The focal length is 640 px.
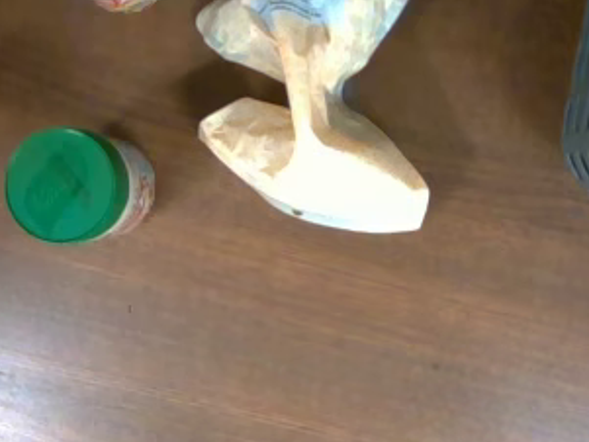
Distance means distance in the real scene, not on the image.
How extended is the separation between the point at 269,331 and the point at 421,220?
4.97 inches

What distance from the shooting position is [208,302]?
0.434 metres

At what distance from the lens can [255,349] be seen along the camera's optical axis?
1.419ft

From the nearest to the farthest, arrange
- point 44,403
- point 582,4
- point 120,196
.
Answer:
point 120,196
point 582,4
point 44,403

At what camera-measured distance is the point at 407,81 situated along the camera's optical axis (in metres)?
0.418

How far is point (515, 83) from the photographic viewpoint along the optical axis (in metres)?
0.413

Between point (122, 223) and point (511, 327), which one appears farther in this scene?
point (511, 327)

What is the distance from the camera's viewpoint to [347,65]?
0.380 metres

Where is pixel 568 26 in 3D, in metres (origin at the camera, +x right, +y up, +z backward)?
(0.178, 0.127, -0.409)

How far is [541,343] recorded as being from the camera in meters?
0.419

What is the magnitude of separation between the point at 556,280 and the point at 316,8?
0.232 m

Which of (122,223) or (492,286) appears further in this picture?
(492,286)

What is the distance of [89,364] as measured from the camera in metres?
0.442

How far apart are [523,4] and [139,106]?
0.264 meters

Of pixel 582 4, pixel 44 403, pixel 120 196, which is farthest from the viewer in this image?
pixel 44 403

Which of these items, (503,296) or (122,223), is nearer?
(122,223)

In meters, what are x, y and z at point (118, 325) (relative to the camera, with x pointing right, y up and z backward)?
(-0.121, -0.072, -0.439)

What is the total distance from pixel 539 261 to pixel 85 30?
1.127ft

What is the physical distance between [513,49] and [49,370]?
1.255 ft

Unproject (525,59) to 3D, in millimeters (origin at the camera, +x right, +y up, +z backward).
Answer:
(151, 105, -412)

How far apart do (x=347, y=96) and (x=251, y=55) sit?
0.070 m

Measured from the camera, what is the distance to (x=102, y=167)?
0.351 meters

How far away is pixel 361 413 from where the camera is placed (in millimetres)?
429
